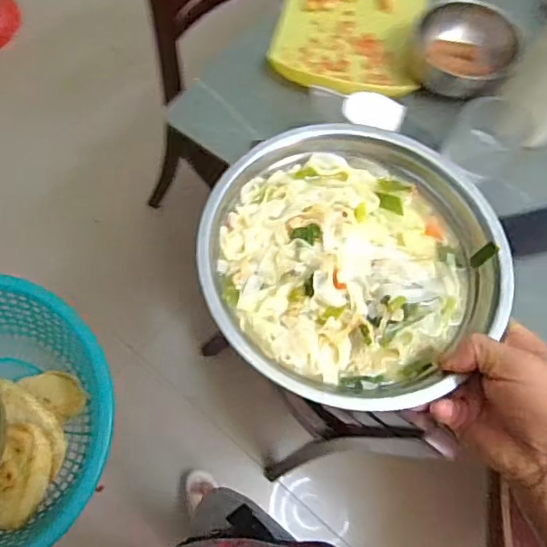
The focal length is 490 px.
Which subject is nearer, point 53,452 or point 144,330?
point 53,452

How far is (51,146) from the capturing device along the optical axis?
5.391 ft

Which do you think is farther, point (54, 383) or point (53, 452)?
point (54, 383)

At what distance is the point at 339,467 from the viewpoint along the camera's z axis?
4.470 feet

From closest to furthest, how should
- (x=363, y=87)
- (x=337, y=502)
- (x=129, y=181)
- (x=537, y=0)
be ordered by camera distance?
(x=363, y=87), (x=537, y=0), (x=337, y=502), (x=129, y=181)

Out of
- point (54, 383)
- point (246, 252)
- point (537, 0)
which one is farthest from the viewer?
point (537, 0)

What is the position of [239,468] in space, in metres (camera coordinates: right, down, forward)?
(-0.110, 0.581, 1.428)

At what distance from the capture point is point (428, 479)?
4.106ft

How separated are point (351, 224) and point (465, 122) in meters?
0.449

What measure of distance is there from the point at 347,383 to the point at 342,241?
0.355 feet

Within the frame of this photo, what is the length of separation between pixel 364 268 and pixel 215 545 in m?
0.230

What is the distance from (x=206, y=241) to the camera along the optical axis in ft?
1.228

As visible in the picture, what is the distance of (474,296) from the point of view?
0.421m

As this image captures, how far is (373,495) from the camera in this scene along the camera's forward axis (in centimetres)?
131.9

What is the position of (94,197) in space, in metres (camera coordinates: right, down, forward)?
(-0.633, -0.260, 1.656)

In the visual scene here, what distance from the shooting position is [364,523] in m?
1.310

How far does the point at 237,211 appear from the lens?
408 mm

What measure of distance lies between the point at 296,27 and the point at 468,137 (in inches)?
13.65

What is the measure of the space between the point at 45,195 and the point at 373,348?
157.0 cm

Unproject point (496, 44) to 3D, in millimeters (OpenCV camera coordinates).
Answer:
(314, -335, 879)

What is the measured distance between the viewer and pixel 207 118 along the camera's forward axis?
2.673 feet

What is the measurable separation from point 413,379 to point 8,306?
1.216 feet

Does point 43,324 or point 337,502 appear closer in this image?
point 43,324
